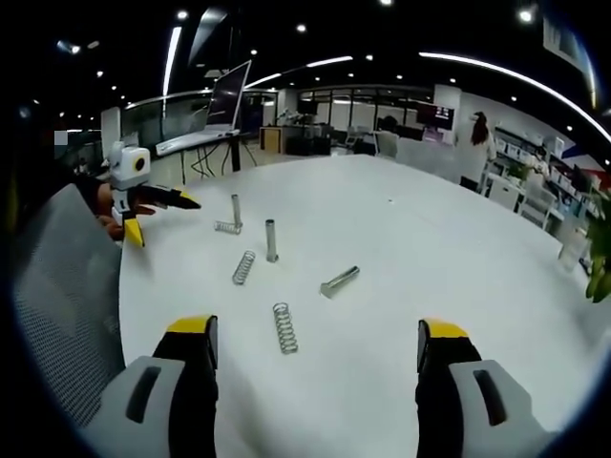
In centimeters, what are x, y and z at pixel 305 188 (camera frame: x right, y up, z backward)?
(-2.0, 11.7, -52.7)

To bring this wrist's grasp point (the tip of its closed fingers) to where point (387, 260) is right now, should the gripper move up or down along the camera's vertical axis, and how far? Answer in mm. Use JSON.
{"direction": "up", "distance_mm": 22}

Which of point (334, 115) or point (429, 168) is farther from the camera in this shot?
point (334, 115)

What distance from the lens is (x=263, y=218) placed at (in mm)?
370

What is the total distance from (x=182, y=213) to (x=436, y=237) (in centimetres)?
53.6

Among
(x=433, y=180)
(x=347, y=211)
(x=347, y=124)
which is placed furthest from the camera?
(x=347, y=124)

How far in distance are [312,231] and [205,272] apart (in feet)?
0.60

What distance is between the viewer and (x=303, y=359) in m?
0.15

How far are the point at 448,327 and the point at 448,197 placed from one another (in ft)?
2.22

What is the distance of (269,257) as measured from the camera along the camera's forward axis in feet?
0.87

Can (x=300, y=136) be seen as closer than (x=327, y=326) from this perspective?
No

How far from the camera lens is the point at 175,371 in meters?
0.05

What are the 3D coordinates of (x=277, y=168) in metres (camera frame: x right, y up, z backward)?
(-0.133, 0.237, -0.710)

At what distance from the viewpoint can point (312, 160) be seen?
85.3 centimetres

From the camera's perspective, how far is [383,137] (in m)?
2.21

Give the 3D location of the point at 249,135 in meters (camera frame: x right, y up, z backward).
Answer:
(-1.925, 2.924, -5.390)

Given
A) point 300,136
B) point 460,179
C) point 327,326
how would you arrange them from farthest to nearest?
point 300,136, point 460,179, point 327,326

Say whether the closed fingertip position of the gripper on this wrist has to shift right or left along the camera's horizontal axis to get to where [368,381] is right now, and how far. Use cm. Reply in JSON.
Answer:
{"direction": "right", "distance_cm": 4.3}

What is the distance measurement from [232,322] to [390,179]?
68.0cm

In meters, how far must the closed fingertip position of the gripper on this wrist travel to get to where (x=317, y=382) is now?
0.06

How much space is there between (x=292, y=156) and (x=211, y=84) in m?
3.54

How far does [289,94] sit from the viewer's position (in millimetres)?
5433

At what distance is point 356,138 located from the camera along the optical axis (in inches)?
198.31

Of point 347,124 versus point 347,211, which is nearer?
point 347,211

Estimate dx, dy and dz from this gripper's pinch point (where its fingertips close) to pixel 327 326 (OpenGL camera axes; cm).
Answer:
(1.0, -3.2, -6.0)

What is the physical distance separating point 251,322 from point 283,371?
0.06m

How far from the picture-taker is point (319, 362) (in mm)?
152
